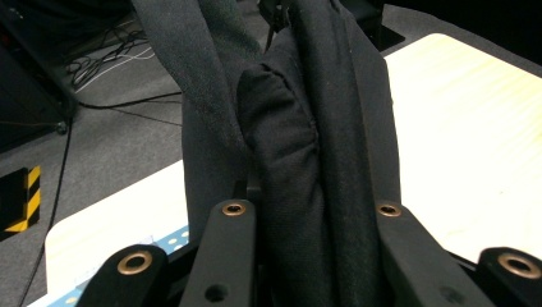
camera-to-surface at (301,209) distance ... 76 mm
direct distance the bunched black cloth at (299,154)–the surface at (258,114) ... 21 mm
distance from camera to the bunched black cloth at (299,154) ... 80 mm
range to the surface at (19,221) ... 1151 mm
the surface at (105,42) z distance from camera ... 1967 mm
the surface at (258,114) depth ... 90 mm
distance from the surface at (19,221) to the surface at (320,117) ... 1538 mm
